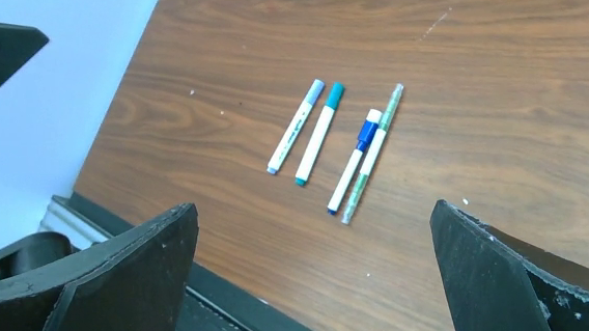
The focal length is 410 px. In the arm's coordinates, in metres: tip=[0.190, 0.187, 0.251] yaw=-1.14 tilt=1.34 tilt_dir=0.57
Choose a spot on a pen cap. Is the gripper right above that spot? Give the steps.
Pen cap: pixel (336, 91)
Spot straight below the gripper: (469, 285)
Offset right in the picture ~ -0.109 m
Offset up in the picture ~ 0.217 m
Picture right, in the arm's axes = (cos(yaw), sin(yaw)) = (cos(-1.14), sin(-1.14)) = (0.418, -0.909)
Picture up, in the arm's axes = (-sin(yaw), cos(yaw)) = (0.909, 0.418)
Move = offset right * picture right + offset up * picture up = -0.109 * (0.418, -0.909) + 0.217 * (0.909, 0.418) = (0.152, 0.190) m
New position = tip + move = (0.190, 0.187) + (0.152, 0.190) = (0.342, 0.377) m
Distance to move = sqrt(0.152**2 + 0.190**2) = 0.243 m
Lined up (within 0.02 m)? 0.243 >= 0.02, so no
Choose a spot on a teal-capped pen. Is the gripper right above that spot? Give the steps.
Teal-capped pen: pixel (320, 131)
Spot straight below the gripper: (469, 285)
Offset right in the picture ~ -0.132 m
Offset up in the picture ~ 0.175 m
Picture right, in the arm's axes = (cos(yaw), sin(yaw)) = (cos(-1.14), sin(-1.14)) = (0.418, -0.909)
Picture up, in the arm's axes = (-sin(yaw), cos(yaw)) = (0.909, 0.418)
Move = offset right * picture right + offset up * picture up = -0.132 * (0.418, -0.909) + 0.175 * (0.909, 0.418) = (0.104, 0.193) m
New position = tip + move = (0.190, 0.187) + (0.104, 0.193) = (0.294, 0.380) m
Distance to move = sqrt(0.104**2 + 0.193**2) = 0.219 m
Lined up (within 0.02 m)? 0.219 >= 0.02, so no
